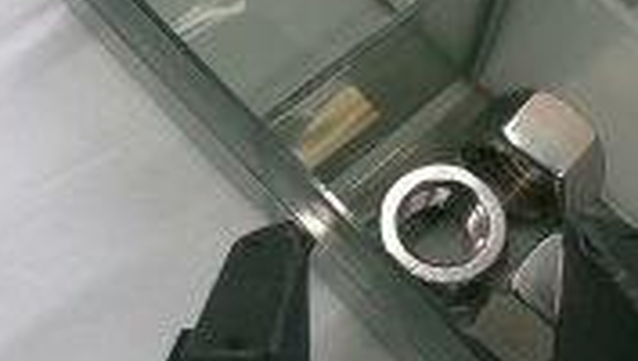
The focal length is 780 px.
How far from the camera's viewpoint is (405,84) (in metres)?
0.127

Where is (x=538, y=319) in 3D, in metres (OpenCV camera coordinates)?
(0.028, 0.017, 0.096)

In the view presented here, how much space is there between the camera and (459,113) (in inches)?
5.66

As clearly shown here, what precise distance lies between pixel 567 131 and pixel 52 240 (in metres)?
0.088

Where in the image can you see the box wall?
(207, 99)

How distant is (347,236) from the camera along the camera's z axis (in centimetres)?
8.4

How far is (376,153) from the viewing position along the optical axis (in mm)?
141

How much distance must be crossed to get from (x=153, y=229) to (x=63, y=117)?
0.028 meters

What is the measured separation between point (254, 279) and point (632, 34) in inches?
2.50

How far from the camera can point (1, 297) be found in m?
0.132

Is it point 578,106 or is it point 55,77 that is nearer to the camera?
point 578,106

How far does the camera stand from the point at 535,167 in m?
0.119

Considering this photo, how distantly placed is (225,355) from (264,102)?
0.084 m

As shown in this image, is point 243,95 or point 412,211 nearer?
point 412,211

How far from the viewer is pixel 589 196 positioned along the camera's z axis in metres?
0.121

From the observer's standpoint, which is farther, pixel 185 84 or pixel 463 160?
pixel 463 160

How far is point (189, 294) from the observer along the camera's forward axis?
0.133 m

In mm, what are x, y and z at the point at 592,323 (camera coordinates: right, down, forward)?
(29, 15, 81)
